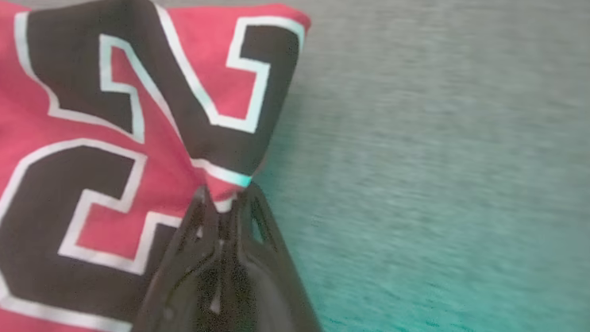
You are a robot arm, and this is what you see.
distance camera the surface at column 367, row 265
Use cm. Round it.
10 centimeters.
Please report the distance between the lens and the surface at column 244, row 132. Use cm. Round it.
The depth is 9 centimeters.
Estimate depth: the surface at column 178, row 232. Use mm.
Approximately 78 millimeters.
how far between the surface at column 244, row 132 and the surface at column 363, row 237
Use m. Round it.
Best guess: 0.04 meters.
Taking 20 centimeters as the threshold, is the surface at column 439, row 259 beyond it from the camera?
no
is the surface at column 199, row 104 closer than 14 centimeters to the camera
yes
